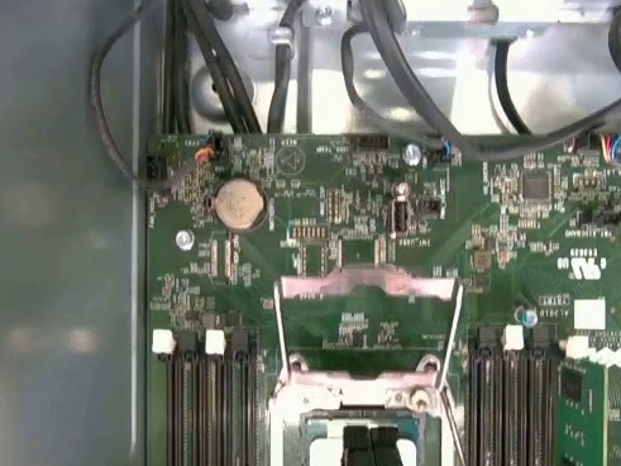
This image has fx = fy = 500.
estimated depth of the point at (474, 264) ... 20.2 cm.
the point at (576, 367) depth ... 18.1 cm.
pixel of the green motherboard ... (521, 236)
